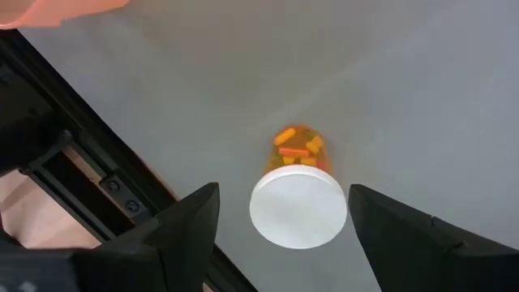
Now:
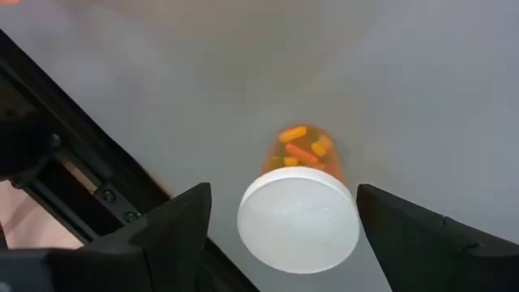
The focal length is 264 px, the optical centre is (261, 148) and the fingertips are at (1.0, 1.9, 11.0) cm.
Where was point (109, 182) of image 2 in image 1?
[115, 174]
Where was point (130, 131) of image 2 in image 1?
[136, 131]
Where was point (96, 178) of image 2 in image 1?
[101, 170]
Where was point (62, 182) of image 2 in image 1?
[66, 171]
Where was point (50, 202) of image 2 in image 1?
[54, 188]
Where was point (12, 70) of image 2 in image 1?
[36, 77]
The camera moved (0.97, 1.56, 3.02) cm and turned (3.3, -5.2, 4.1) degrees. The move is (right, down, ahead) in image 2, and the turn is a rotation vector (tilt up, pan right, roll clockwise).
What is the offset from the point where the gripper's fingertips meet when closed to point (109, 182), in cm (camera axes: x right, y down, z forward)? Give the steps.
Match in image 1: (115, 174)
Lens distortion: small
Without the rotation = (115, 174) rotated by (-3.3, 5.2, -4.1) degrees = (146, 197)
Parallax in x = 146 - 109 = 37 px
Pixels from centre = 146 - 261 = -115 px
Depth = (focal length * move right - pixels from centre * move ahead) / parallax = (264 * 0.97 - (-115) * 3.02) / 37 = (256.08 - (-347.3)) / 37 = 603.38 / 37 = 16.3 cm
Right of the camera = (x - centre x) * depth / focal length = (109 - 261) * 16.3 / 264 = -9.4 cm
Down from the camera = (y - centre y) * depth / focal length = (182 - 148) * 16.3 / 264 = 2.1 cm
Offset = (right, down, depth) - fingertips = (-9.4, 2.1, 16.3) - (1.0, 1.9, 11.0) = (-10.4, 0.2, 5.3) cm
Between the fingers? no
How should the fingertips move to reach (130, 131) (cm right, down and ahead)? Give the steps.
Match in image 1: (136, 131)
Lens distortion: small
Without the rotation = (136, 131) rotated by (-3.3, 5.2, -4.1) degrees = (164, 154)
Parallax in x = 164 - 130 = 34 px
Pixels from centre = 164 - 261 = -97 px
Depth = (focal length * move right - pixels from centre * move ahead) / parallax = (264 * 0.97 - (-97) * 3.02) / 34 = (256.08 - (-292.94)) / 34 = 549.02 / 34 = 16.1 cm
Right of the camera = (x - centre x) * depth / focal length = (130 - 261) * 16.1 / 264 = -8.0 cm
Down from the camera = (y - centre y) * depth / focal length = (131 - 148) * 16.1 / 264 = -1.0 cm
Offset = (right, down, depth) - fingertips = (-8.0, -1.0, 16.1) - (1.0, 1.9, 11.0) = (-9.0, -2.9, 5.1) cm
Between the fingers? no
